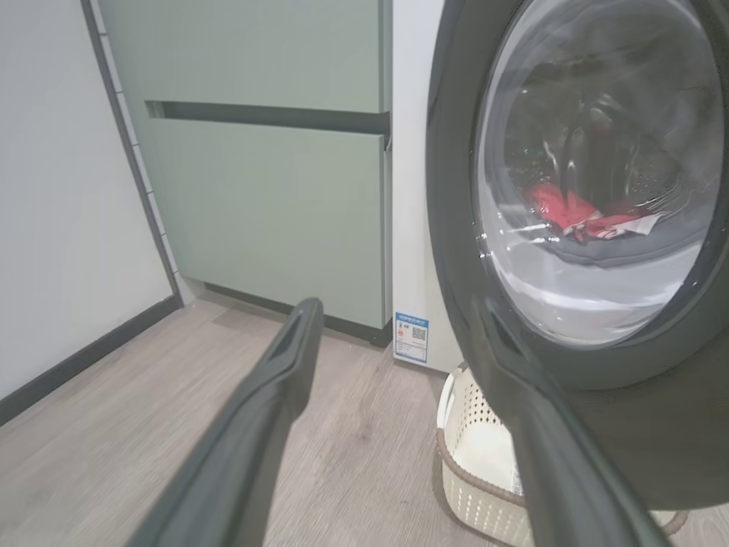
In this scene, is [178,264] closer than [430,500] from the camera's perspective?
No

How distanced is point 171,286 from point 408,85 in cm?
84.2

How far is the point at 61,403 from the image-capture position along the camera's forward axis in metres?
0.804

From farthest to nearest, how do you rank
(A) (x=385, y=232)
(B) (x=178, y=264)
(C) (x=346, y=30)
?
1. (B) (x=178, y=264)
2. (A) (x=385, y=232)
3. (C) (x=346, y=30)

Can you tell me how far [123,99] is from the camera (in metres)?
0.832

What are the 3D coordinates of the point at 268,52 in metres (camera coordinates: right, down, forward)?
(-0.151, -0.351, 0.617)

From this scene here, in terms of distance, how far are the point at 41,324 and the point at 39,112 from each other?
410mm

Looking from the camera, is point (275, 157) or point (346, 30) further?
point (275, 157)

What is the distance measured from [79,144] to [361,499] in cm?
85.6

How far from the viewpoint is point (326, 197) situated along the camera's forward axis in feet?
2.295

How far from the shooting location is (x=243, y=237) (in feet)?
2.828

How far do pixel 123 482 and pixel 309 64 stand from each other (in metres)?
0.743

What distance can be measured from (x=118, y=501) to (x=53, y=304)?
17.28 inches

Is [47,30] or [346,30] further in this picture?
[47,30]

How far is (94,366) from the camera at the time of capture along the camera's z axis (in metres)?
0.899

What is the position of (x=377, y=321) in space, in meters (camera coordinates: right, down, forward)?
(0.029, 0.101, 0.786)

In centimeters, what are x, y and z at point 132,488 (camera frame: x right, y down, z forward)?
(-38.1, 35.4, 62.4)

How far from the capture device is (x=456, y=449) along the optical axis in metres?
0.616

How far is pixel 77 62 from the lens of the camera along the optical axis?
753 mm

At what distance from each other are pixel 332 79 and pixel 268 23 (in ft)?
0.428

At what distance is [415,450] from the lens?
63.7 cm

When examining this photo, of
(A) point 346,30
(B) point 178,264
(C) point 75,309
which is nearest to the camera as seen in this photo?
(A) point 346,30

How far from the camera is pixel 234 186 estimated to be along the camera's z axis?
80.0 cm
